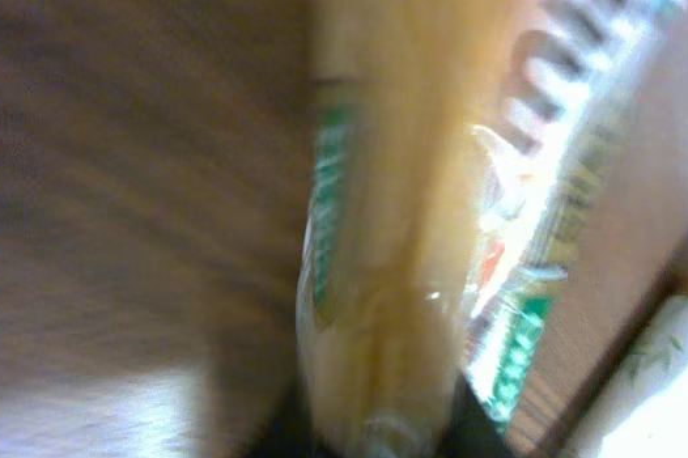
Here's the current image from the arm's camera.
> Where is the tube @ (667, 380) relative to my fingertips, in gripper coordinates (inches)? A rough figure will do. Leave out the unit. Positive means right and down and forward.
6, 4, 4
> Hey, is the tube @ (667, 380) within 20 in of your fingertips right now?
Yep.
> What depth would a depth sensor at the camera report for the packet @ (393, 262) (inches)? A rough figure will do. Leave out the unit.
3
